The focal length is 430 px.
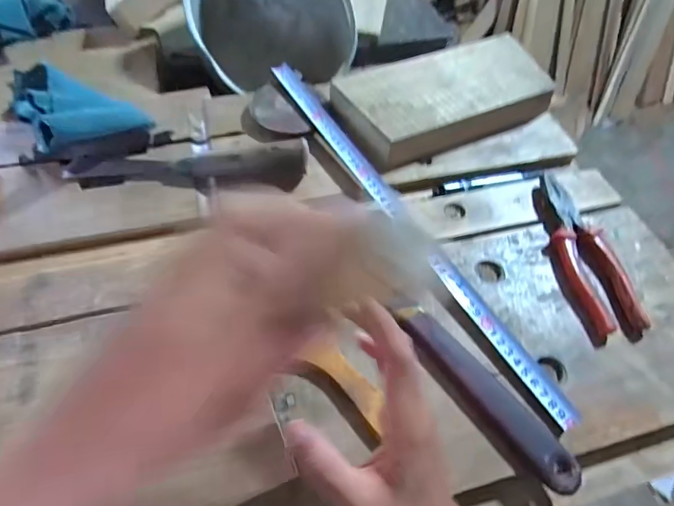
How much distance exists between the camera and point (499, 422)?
1.059 feet

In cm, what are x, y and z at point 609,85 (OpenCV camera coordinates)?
(112.6, -69.3, 177.7)

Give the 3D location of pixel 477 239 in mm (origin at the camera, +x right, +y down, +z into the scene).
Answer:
(142, -13, 434)

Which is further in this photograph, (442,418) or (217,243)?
(442,418)

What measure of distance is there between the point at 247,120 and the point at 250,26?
0.972 ft

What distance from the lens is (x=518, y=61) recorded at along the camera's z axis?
20.92 inches

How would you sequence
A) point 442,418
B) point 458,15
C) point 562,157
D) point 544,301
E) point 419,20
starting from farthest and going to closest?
1. point 458,15
2. point 419,20
3. point 562,157
4. point 544,301
5. point 442,418

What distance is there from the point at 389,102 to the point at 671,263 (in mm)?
331

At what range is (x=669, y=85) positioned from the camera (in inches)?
73.23

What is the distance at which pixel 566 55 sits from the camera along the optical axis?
1.78m

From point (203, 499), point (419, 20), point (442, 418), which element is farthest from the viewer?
point (419, 20)

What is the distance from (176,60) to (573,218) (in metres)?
0.69

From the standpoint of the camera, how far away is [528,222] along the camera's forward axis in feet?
1.47

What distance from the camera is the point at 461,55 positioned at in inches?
21.18

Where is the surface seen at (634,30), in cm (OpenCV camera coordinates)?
(116.3, -86.9, 168.0)

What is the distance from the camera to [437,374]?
348mm

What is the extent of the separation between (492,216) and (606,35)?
5.836ft

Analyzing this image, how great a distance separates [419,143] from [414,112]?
3.7 cm

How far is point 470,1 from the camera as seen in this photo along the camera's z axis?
2.04 m

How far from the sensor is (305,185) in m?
0.46

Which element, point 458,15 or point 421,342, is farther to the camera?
point 458,15

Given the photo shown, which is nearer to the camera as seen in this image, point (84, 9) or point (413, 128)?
point (413, 128)

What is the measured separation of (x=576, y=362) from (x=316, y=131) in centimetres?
34.9
